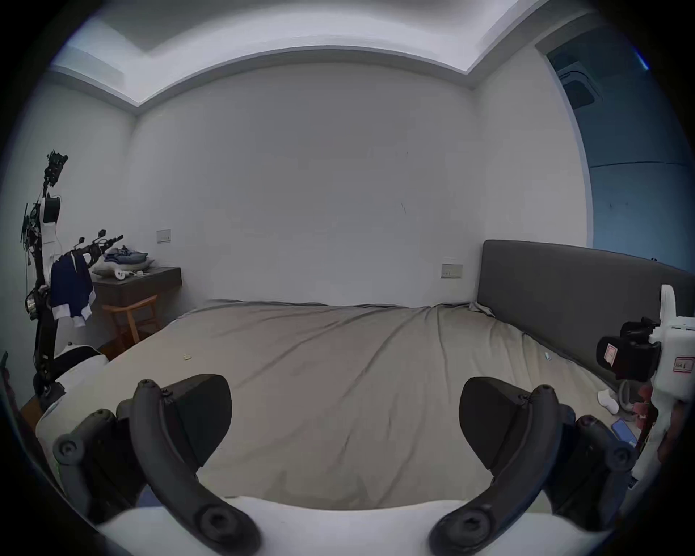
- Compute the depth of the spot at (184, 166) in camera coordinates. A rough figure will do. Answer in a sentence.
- The camera is 1.1 meters from the spot at (184, 166).
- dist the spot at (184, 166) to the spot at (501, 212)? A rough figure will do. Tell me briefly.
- 2.5 meters or so.
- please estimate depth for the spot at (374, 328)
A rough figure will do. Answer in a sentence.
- The depth is 1.0 meters.
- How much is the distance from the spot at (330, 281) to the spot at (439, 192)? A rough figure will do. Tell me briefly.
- Roughly 1.0 meters in a straight line.
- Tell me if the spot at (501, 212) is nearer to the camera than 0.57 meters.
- no
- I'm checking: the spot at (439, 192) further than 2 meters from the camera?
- no
